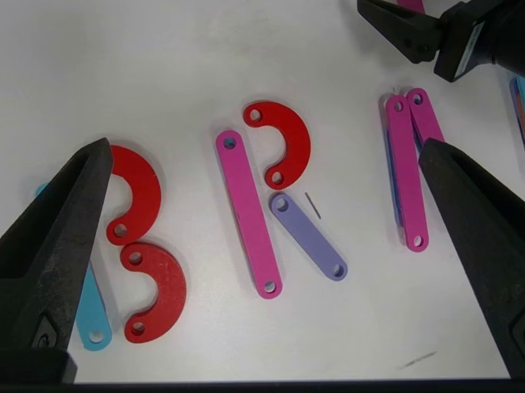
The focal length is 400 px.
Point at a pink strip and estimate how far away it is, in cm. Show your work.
Position in the image: (240, 184)
Edge pixels: (225, 131), (272, 297)
Size in pixels = √((272 − 225)² + (297 − 131)²) = 173 px
True size ≈ 13.1 cm
Distance = focal length × true size ÷ size in pixels = 400 × 13.1 ÷ 173 = 30.3 cm
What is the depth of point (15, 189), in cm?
27.0
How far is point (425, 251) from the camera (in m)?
0.342
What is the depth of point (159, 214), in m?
0.291
